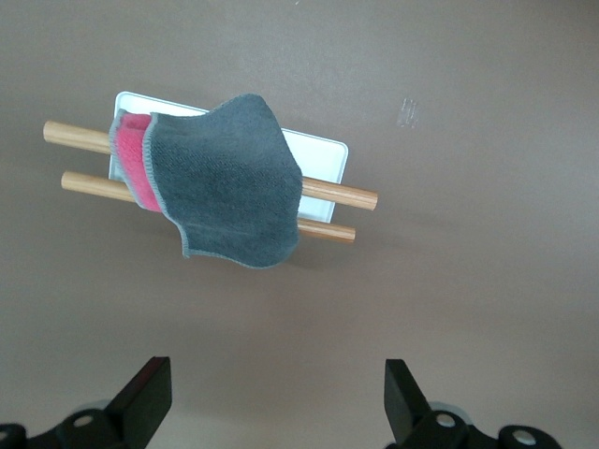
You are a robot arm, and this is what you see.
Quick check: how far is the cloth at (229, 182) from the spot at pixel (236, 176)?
0.3 inches

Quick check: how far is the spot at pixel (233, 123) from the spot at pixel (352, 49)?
6.3 inches

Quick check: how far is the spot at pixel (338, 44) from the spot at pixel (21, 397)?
21.7 inches

